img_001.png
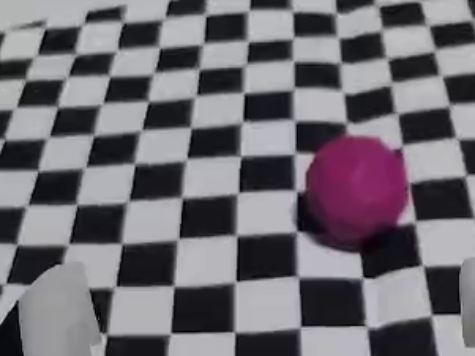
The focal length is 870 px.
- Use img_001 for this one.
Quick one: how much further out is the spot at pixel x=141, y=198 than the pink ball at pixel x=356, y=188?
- 4.7 centimeters
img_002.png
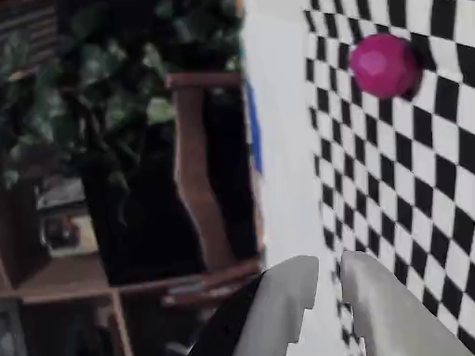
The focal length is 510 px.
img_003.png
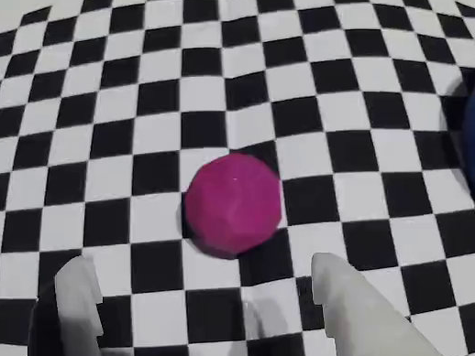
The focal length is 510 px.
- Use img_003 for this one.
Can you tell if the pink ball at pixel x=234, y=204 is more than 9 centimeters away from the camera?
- yep
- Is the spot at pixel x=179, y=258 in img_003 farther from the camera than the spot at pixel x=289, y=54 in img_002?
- nope
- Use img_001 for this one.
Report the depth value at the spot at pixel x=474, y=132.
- 31.2 centimeters
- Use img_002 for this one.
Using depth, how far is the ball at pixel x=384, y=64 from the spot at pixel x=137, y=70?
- 82.9 centimeters
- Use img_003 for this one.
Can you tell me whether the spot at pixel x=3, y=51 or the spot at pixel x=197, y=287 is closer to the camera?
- the spot at pixel x=197, y=287
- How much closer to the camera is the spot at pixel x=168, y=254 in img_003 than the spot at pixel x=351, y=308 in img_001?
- 7.9 centimeters
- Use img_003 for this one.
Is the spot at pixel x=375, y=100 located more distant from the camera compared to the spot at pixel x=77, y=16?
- nope
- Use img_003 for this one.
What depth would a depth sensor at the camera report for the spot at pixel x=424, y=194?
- 19.4 centimeters
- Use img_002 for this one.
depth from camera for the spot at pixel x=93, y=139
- 102.1 centimeters
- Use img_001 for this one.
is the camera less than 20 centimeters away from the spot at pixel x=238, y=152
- nope
